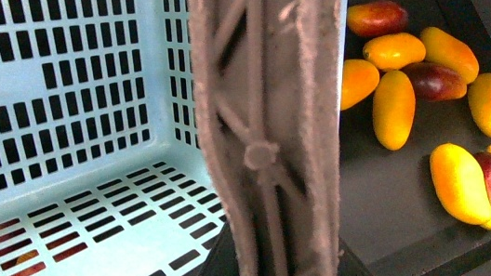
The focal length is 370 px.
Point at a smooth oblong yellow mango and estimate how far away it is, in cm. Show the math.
Location: (457, 174)
Edge pixels: (449, 143), (469, 223)
Size in pixels = √((469 - 449)² + (223 - 143)²) = 82 px
True size ≈ 12.0 cm
Depth = focal length × true size / size in pixels = 370 × 12.0 / 82 = 54.1 cm
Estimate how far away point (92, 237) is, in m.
0.280
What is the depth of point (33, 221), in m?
0.294
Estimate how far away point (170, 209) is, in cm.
30.3
